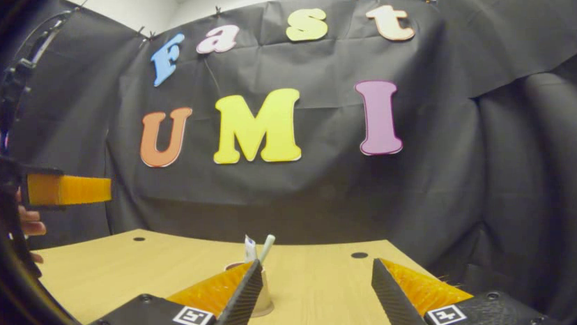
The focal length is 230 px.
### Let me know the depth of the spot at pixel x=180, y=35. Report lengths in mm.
about 1162 millimetres

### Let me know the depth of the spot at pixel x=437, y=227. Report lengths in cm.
about 67.1 centimetres

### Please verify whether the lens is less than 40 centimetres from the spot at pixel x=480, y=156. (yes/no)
no

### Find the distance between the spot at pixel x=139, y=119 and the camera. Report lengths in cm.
about 105.0 centimetres

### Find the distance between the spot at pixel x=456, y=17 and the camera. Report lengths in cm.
about 61.6 centimetres

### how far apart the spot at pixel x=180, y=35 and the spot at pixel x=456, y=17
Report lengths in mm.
about 1641 millimetres

